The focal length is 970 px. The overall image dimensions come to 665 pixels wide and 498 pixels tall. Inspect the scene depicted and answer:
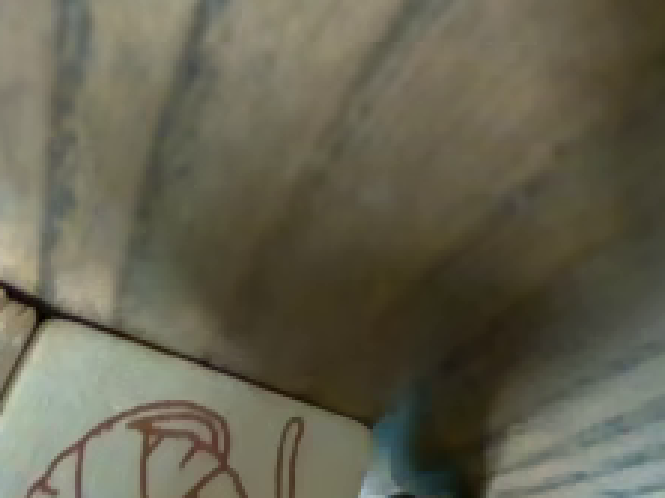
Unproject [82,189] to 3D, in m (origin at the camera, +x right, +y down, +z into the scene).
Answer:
(-0.015, -0.004, 0.062)

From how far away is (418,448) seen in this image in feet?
0.28

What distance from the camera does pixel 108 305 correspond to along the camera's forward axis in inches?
3.04

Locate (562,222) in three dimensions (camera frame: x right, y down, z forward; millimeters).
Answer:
(12, -1, 49)

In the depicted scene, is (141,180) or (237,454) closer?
(141,180)

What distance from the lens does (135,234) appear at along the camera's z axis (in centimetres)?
6.5

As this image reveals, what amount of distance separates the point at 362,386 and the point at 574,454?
0.02 metres

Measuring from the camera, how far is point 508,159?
0.152 ft

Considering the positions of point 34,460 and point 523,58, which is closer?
point 523,58

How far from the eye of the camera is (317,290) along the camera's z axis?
0.212ft

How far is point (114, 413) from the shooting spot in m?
0.08

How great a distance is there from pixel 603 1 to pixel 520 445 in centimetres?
4.9

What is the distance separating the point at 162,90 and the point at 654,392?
0.04 m

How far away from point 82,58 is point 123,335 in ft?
0.12

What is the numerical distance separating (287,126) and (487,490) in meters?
0.05

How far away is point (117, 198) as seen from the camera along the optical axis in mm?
62

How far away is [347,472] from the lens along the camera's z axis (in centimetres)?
8.4

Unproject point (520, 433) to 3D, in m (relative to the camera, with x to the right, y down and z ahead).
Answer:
(0.015, 0.014, 0.076)

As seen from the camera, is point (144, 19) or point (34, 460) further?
point (34, 460)

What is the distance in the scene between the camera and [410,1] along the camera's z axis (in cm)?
3.9
